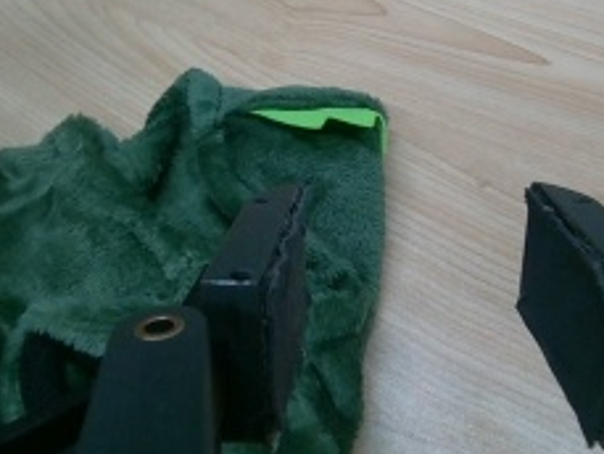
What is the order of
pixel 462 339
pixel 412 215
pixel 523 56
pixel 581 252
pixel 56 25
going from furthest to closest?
pixel 56 25, pixel 523 56, pixel 412 215, pixel 462 339, pixel 581 252

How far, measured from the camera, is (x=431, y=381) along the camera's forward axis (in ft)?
0.52

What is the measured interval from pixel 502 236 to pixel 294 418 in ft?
0.28

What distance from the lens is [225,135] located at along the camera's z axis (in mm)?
185

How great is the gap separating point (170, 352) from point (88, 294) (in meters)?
0.11

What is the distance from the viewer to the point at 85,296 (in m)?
0.16

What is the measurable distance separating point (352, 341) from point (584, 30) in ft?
0.52

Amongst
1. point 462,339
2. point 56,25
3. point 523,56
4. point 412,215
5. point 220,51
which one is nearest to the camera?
point 462,339

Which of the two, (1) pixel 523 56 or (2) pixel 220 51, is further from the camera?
(2) pixel 220 51

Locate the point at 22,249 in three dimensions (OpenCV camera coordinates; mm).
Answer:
(-83, 6, 183)

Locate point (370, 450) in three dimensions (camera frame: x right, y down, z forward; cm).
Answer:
(1.9, 5.8, 15.3)

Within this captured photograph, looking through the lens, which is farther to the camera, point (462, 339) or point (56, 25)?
point (56, 25)

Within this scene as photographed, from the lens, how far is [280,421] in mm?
81

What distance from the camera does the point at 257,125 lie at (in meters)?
0.18

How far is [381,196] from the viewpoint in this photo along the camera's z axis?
176 millimetres

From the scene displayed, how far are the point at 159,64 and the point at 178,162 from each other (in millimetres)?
66

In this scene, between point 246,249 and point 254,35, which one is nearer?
point 246,249

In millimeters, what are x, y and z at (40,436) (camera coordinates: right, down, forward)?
(-28, 23, 67)

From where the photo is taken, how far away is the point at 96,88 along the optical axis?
0.799 feet

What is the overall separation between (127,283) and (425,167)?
0.333 feet

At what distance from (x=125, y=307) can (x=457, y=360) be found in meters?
0.09

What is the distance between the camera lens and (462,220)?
181 millimetres

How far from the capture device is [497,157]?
191 millimetres
